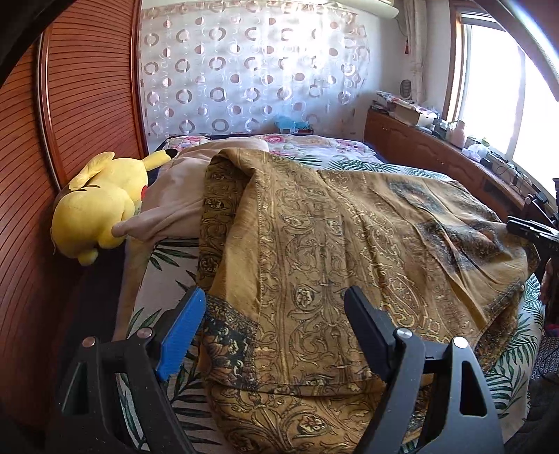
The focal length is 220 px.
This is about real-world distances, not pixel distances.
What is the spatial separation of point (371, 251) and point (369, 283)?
39mm

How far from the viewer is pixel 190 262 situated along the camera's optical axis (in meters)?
0.19

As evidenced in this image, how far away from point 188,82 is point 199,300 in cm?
204.3

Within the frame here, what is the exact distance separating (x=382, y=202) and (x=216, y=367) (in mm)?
291

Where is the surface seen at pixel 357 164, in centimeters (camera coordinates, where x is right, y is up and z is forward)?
(16.9, 14.5, 40.3)

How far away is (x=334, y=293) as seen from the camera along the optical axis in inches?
6.43

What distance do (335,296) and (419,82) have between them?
7.780 ft

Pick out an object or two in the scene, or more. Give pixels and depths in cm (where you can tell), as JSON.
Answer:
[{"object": "mustard-gold patterned cloth", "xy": [349, 251], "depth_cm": 19.6}, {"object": "leaf-print sheet", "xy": [164, 265], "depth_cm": 18.6}, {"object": "yellow plush toy", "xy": [101, 203], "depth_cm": 38.0}, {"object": "red-brown wardrobe", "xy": [70, 105]}, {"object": "beige blanket", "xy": [175, 196], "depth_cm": 23.1}]

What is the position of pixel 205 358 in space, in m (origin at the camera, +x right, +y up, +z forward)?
(-0.041, -0.074, 0.108)

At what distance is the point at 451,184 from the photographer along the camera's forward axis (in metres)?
0.38

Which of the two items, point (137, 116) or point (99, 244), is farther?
point (137, 116)

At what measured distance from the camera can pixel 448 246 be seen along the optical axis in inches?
8.10

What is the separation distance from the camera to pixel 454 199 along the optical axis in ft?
1.08

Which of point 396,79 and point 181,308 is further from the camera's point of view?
point 396,79

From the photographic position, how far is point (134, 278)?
0.41 m

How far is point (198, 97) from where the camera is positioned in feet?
5.10

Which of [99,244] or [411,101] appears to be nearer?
[99,244]

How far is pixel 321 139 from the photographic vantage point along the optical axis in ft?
4.47
